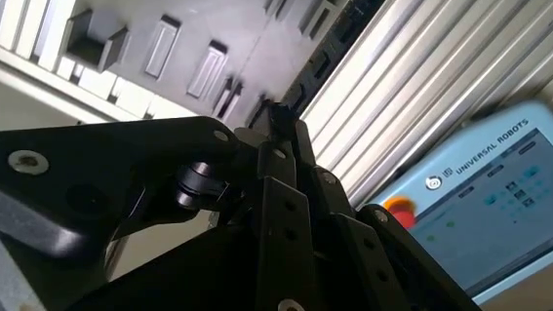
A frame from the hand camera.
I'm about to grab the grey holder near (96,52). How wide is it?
~50 mm.
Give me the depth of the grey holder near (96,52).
~342 mm.
